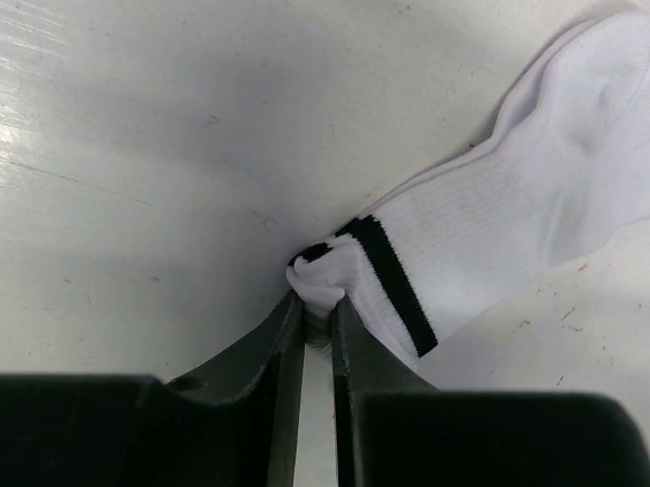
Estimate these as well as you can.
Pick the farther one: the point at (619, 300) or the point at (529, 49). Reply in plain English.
It would be the point at (619, 300).
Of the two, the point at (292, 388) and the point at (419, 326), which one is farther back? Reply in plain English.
I think the point at (419, 326).
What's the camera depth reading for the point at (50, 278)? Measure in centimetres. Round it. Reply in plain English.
12cm.
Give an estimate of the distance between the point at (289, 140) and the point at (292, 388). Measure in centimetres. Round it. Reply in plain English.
Roughly 7cm in a straight line.
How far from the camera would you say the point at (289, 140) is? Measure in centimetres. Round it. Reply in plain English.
I'd say 13cm.
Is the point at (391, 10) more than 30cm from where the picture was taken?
No.
